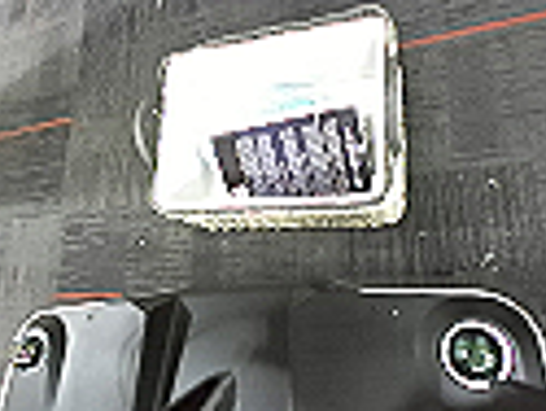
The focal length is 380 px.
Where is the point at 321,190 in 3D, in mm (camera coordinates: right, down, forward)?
(78, -25, 615)

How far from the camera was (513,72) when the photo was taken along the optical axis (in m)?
0.60

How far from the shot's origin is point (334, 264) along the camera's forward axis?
65.8cm

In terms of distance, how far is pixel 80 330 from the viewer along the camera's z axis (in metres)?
0.51

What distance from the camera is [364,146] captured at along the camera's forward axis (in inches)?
22.18

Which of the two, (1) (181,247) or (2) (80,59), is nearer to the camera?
(1) (181,247)

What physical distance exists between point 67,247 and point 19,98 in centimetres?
52.4

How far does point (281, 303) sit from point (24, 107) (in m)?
1.07

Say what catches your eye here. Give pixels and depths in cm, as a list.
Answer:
- basket (277, 137): 59.8 cm

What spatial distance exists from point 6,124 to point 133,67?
0.47 meters

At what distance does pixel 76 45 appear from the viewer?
1.09m

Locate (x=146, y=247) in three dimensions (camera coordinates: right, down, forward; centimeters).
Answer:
(-27.1, 9.0, 83.7)

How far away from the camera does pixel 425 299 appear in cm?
35.0

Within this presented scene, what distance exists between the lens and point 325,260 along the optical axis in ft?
2.19

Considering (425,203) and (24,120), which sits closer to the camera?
(425,203)

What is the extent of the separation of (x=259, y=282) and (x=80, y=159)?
1.935 feet

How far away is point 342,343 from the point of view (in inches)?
14.36

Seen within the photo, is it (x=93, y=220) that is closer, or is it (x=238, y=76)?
(x=238, y=76)
